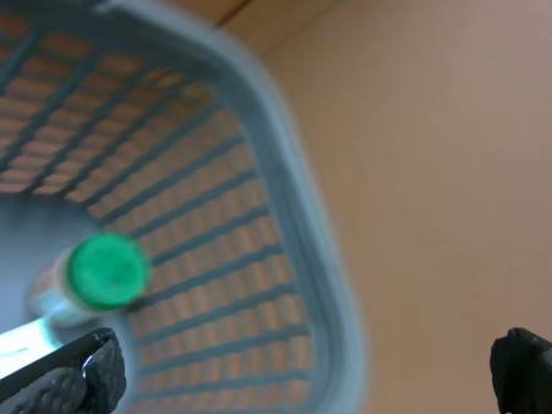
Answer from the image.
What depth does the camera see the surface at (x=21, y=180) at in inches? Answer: approx. 14.7 in
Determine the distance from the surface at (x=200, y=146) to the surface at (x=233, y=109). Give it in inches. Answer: approx. 2.0 in
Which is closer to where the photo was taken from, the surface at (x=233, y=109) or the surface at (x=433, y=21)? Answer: the surface at (x=233, y=109)
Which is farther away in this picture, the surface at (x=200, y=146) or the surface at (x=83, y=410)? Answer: the surface at (x=200, y=146)
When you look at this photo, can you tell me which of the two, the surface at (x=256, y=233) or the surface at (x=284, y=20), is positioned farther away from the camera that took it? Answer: the surface at (x=284, y=20)
